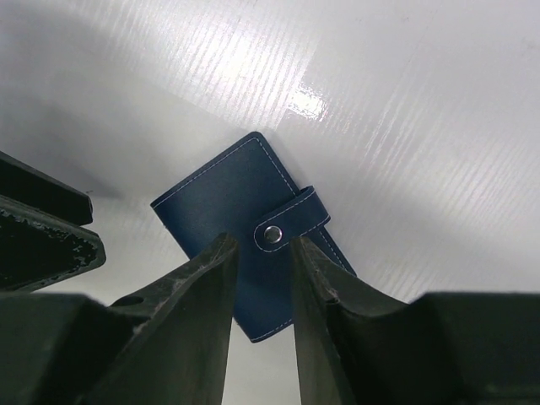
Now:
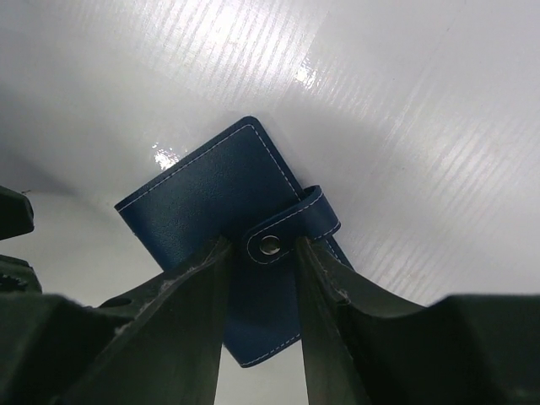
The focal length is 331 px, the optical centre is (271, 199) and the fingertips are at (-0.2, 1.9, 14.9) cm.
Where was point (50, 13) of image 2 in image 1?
[108, 61]
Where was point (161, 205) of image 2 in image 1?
[186, 203]
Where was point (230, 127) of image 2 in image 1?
[240, 140]
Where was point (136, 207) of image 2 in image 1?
[166, 204]
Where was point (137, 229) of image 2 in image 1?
[167, 222]
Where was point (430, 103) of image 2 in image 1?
[400, 118]
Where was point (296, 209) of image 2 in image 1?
[293, 203]
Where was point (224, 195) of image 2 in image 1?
[236, 194]
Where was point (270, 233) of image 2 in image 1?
[273, 224]
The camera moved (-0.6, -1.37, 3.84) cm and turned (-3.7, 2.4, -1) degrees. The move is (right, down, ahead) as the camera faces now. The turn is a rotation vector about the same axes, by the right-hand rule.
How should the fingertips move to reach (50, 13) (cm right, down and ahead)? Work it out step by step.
In image 1: (108, 61)
Lens distortion: small
With the camera's turn undone = (108, 61) rotated by (3.7, -2.4, 1) degrees = (88, 29)
Shift in x = 88 − 50 = 38 px
Pixels from centre = 88 − 271 = -183 px
Depth = (focal length × move right − pixels from centre × move ahead) / shift = (331 × (-0.6) − (-183) × 3.84) / 38 = (-198.6 − (-702.72)) / 38 = 504.12 / 38 = 13.3 cm
Right of the camera ≈ -9.1 cm
Down from the camera ≈ -7.6 cm
From the fingertips = (right, down, depth) − fingertips = (-9.1, -7.6, 13.3) − (-0.2, 1.9, 14.9) = (-8.9, -9.5, -1.6) cm
Would closing now pinch that exact spot? no
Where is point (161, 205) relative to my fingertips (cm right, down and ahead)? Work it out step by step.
In image 1: (186, 203)
Lens distortion: small
With the camera's turn undone = (186, 203) rotated by (3.7, -2.4, 1) degrees = (171, 180)
Shift in y = 180 − 205 = -25 px
Pixels from centre = 180 − 199 = -19 px
Depth = (focal length × move down − pixels from centre × move ahead) / shift = (331 × (-1.37) − (-19) × 3.84) / (-25) = (-453.47 − (-72.96)) / (-25) = -380.51 / (-25) = 15.2 cm
Right of the camera = (x − centre x) × depth / focal length = (161 − 271) × 15.2 / 331 = -5.1 cm
Down from the camera = (y − centre y) × depth / focal length = (205 − 199) × 15.2 / 331 = 0.3 cm
From the fingertips = (right, down, depth) − fingertips = (-5.1, 0.3, 15.2) − (-0.2, 1.9, 14.9) = (-4.9, -1.6, 0.3) cm
Would closing now pinch that exact spot? maybe
